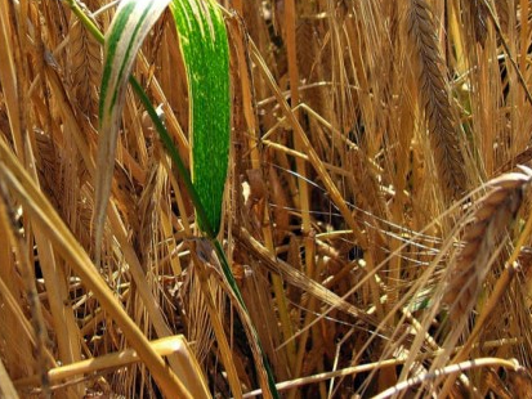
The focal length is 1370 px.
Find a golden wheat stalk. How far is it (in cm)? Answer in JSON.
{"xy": [483, 243], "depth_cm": 44.5}
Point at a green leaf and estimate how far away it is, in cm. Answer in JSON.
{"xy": [201, 92], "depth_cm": 49.2}
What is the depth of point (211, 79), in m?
0.50
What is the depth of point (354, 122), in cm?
66.9
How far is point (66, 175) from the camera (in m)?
0.57
